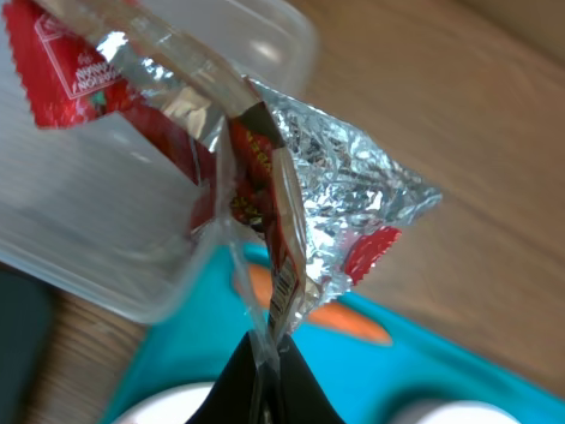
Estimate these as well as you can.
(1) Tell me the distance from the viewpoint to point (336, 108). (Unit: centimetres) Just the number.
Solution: 32.4
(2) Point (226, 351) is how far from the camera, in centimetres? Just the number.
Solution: 28.4
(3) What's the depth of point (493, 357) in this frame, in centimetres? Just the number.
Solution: 32.6
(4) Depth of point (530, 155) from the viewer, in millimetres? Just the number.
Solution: 355
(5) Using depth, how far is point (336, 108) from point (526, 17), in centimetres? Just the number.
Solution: 18.7
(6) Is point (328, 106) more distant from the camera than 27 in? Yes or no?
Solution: No.
